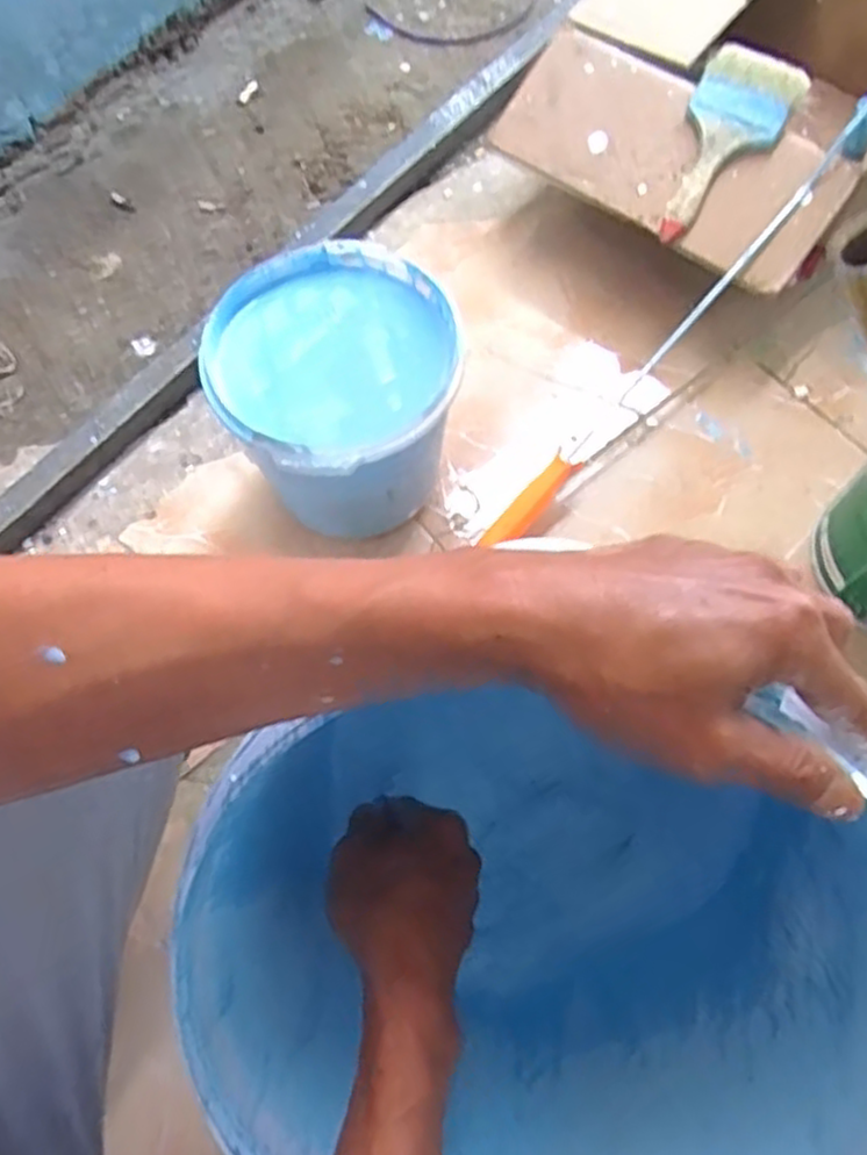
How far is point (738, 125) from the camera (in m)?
0.81
